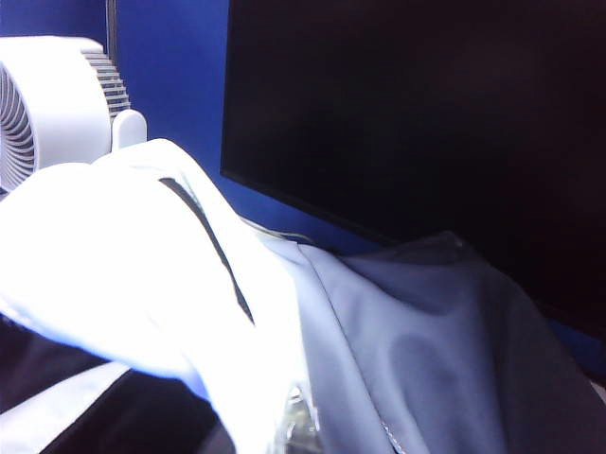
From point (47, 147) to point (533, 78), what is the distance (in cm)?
56.6

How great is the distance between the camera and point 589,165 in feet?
1.205

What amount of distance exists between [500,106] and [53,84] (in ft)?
1.739

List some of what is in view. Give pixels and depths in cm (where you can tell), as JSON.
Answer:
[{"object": "smooth gray panel", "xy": [426, 349]}, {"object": "white flap fabric", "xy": [122, 264]}, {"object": "black screen", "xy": [426, 114], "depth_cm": 41.8}]

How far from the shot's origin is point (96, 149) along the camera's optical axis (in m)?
0.623

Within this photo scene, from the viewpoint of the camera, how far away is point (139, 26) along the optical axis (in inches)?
33.06

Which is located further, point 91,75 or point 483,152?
point 91,75

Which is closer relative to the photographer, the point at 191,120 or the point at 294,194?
the point at 294,194

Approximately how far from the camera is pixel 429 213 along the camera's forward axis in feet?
1.495

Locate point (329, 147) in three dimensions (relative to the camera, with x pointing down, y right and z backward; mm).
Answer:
(-89, 23, -484)

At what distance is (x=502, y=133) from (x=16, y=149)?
0.616 m

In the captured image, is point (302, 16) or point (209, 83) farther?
point (209, 83)

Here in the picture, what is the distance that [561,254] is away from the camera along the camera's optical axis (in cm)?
40.7

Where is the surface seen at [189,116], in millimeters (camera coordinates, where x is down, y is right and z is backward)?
(-214, -233, -848)

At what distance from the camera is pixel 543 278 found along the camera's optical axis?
424 mm

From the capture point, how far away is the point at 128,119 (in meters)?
0.648

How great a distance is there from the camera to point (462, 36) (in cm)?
37.7

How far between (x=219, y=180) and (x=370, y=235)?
1.256 feet
